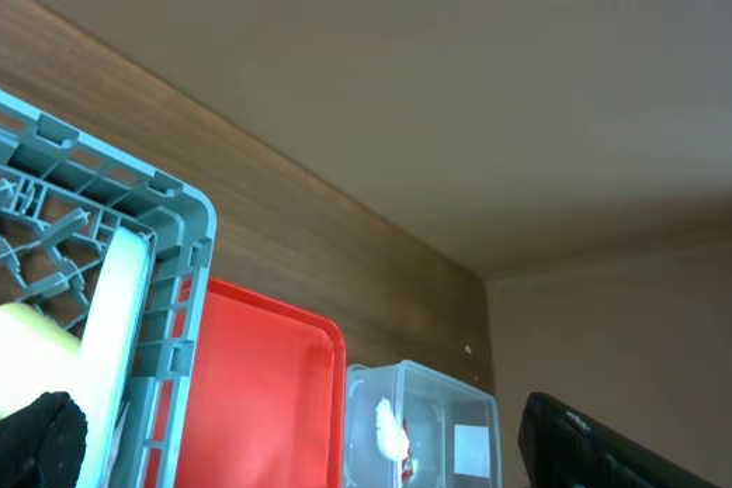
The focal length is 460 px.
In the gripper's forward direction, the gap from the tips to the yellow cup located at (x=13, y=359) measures 16.4 centimeters.
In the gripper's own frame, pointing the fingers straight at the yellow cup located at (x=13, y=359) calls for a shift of 18.9 centimeters left and 12.0 centimeters down.
